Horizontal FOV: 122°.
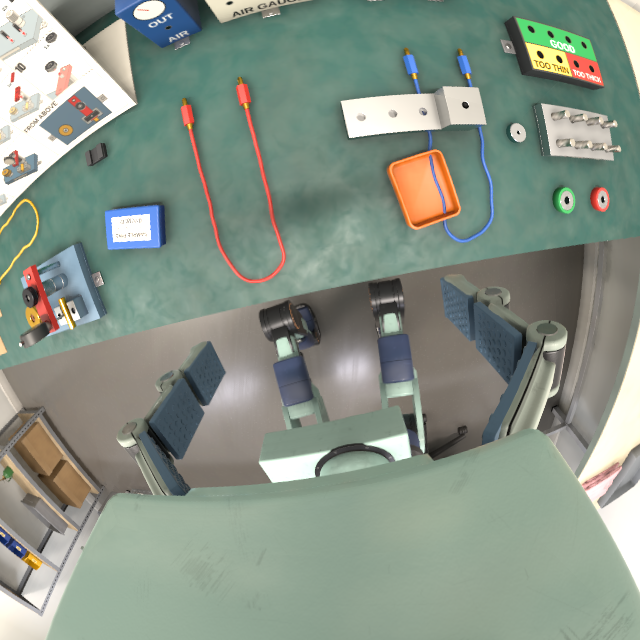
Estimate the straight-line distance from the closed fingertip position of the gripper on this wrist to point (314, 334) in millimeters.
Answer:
1034

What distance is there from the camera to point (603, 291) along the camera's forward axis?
1013 mm

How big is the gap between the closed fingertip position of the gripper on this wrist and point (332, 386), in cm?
131.9

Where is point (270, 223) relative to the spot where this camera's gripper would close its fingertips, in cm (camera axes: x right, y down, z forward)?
(-6.8, -13.1, 20.5)

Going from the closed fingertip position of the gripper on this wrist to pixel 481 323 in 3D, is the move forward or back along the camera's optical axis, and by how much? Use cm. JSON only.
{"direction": "back", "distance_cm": 5.6}

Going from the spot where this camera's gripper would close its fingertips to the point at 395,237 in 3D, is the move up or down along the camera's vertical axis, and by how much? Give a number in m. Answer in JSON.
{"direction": "up", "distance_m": 0.115}

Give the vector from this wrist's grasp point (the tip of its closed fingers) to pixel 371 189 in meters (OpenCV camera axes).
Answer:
(0.062, -0.172, 0.186)

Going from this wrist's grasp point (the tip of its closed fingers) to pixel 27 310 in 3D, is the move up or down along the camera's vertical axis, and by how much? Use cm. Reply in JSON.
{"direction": "up", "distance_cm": 2.2}

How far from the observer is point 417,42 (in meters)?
0.27

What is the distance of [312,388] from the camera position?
0.78m

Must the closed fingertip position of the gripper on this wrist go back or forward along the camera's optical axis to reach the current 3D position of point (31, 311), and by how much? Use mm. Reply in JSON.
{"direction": "forward", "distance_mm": 197}

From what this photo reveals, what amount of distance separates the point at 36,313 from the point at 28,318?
0.04m

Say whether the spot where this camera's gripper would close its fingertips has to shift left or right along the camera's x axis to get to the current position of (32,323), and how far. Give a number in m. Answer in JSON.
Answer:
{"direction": "left", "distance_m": 0.540}

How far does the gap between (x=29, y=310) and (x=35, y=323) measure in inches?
1.07

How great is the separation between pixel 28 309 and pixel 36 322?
3.0 centimetres

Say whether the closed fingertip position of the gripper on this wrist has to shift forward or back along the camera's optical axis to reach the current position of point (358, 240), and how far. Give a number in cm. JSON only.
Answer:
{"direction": "forward", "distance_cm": 21.3}

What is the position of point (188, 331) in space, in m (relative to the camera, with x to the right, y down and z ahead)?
(-0.626, 0.055, 1.337)

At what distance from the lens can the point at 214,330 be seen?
4.371 feet

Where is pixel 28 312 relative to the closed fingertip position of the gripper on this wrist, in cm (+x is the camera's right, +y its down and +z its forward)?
(-54.2, -1.9, 19.8)

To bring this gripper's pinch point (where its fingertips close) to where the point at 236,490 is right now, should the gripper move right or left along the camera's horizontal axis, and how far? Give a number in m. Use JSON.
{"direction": "left", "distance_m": 0.021}
